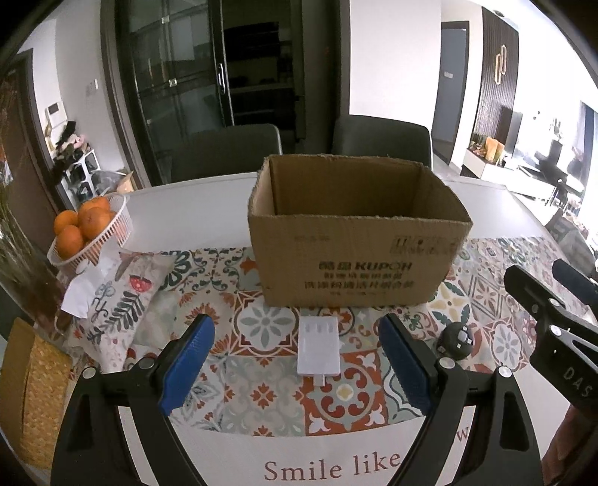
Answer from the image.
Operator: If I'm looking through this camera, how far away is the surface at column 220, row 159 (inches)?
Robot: 24.3 in.
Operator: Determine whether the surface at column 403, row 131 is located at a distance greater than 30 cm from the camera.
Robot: Yes.
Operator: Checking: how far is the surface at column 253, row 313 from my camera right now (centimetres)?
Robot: 30.1 cm.
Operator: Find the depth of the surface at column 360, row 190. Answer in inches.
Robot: 12.8 in.
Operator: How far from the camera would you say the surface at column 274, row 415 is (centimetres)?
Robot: 20.8 cm.
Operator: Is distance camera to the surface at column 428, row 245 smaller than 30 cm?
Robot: Yes.
